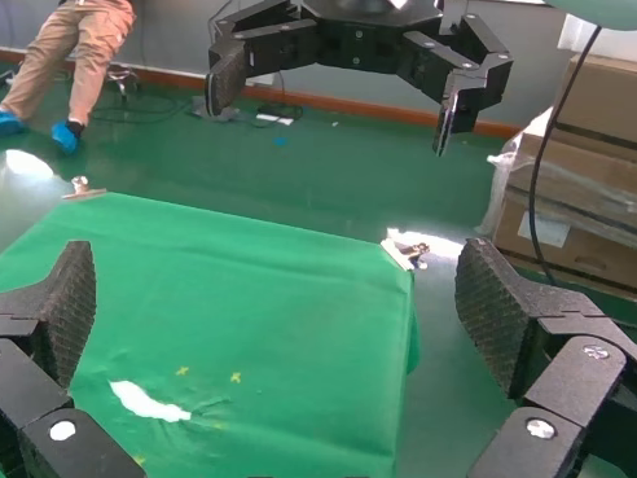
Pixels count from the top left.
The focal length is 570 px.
estimated depth of pixel column 25, row 97: 2.76 metres
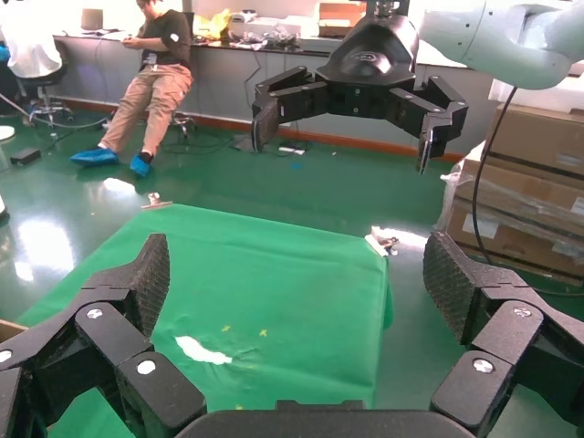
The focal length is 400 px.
estimated depth of pixel column 241, row 360: 0.60 metres
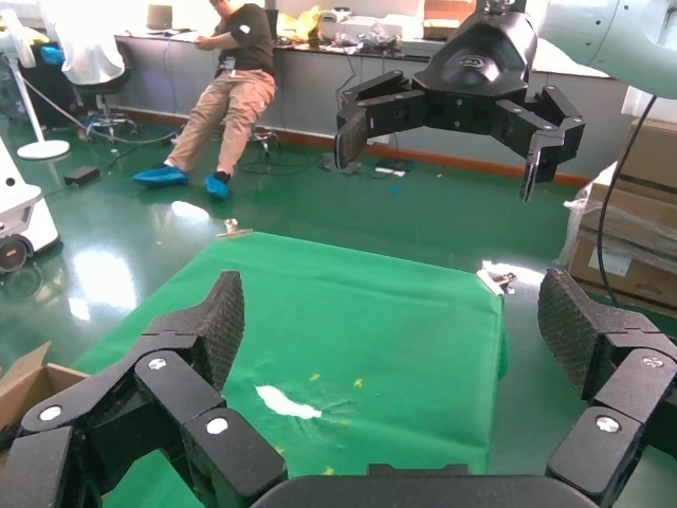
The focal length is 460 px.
estimated depth of pixel column 156, row 232: 2.56 metres
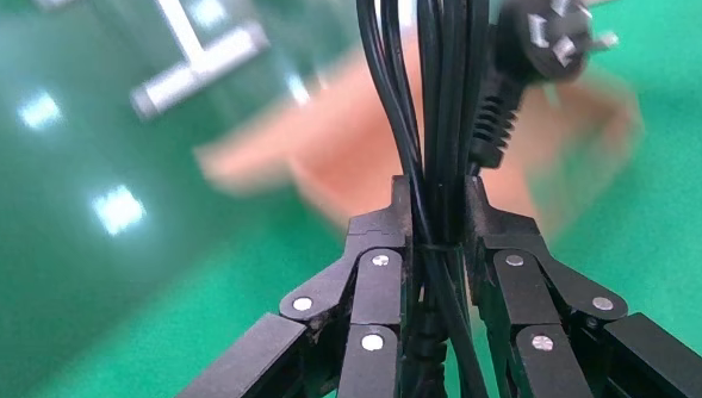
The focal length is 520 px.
estimated depth of pixel column 559, row 141: 0.47 metres
